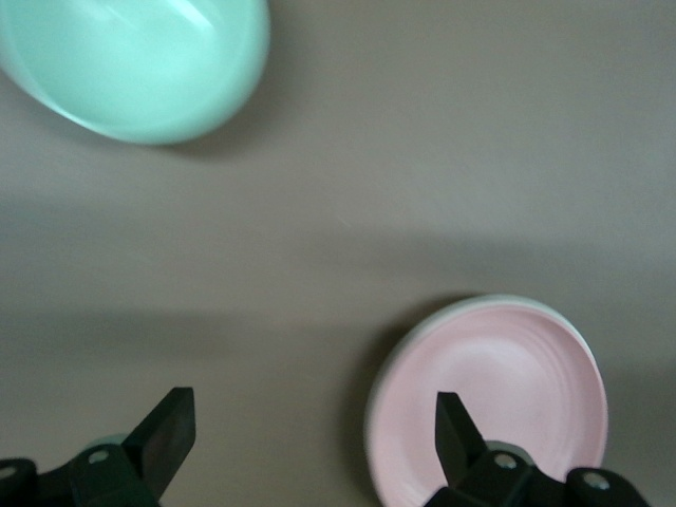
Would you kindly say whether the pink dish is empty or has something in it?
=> The pink dish looks empty.
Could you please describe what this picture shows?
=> A pink dish and a partly visible mint-green bowl sit on a plain greyish surface, with two black gripper fingers at the bottom edge.
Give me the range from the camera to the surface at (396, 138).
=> about 12 inches
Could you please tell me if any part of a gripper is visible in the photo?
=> Yes, it is.
